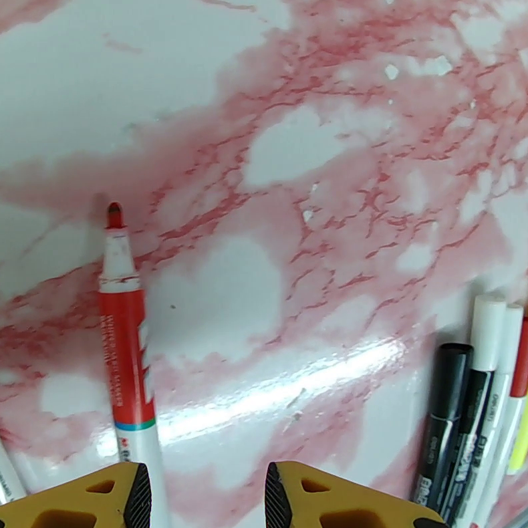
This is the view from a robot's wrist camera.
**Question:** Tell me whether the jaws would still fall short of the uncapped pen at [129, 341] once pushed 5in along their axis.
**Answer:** no

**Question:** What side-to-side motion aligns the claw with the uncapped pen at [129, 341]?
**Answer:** About 16mm to the left, I think.

